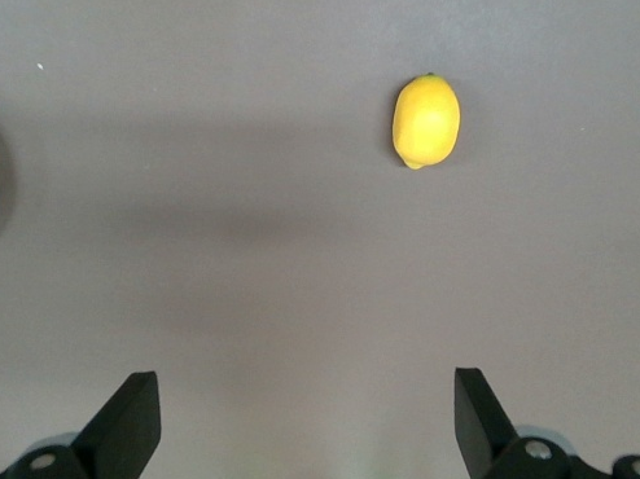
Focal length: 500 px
how about the lemon, up or down from the tool axis in the gripper cam? Answer in a sentence. -> In the camera picture, the vertical way to aim at the lemon is up.
What's the depth of the lemon in this frame? In centimeters, please. Tell me briefly. -> Measured from the camera, the lemon is 45.8 centimetres away.
Quick one: is the lemon leftward of the tool tip? -> No
